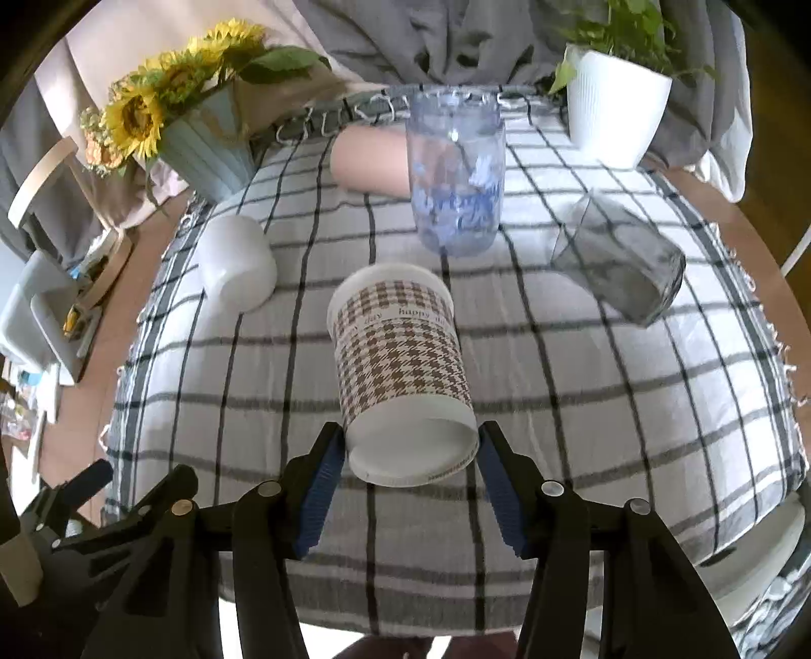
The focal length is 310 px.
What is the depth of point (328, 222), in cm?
28.5
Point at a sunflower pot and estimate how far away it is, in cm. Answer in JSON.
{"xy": [204, 145], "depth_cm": 27.3}
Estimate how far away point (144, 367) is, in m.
0.240
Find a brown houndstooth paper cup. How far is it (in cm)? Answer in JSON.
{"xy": [409, 422], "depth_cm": 10.0}
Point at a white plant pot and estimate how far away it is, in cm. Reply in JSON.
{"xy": [606, 134], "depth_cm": 25.6}
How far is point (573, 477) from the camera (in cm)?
15.3
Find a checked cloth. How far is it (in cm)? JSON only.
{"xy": [668, 394], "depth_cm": 16.1}
